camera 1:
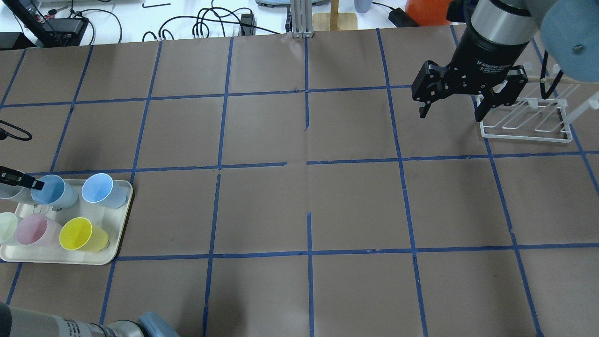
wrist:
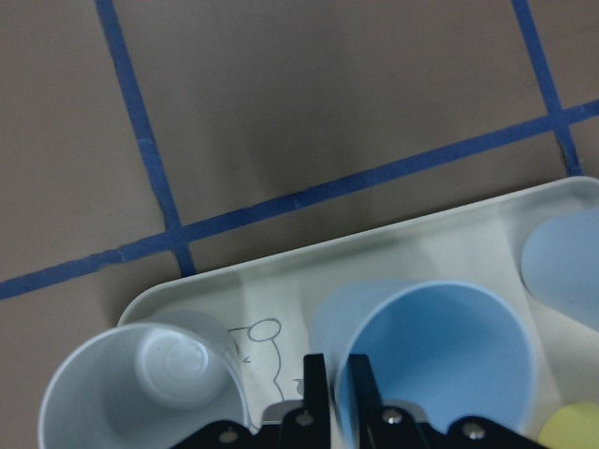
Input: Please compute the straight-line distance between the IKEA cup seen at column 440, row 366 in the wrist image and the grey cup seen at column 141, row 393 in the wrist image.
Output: 5.9 inches.
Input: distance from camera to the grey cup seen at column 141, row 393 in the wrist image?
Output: 8.6 inches.
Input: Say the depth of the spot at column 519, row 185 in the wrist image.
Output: 10.1 inches.
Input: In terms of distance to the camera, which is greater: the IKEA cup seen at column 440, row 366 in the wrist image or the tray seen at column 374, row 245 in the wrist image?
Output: The tray.
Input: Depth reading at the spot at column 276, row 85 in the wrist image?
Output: 9.5 inches.
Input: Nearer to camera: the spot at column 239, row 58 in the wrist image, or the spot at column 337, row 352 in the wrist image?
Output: The spot at column 337, row 352 in the wrist image.
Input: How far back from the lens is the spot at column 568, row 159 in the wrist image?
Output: 10.2 inches.
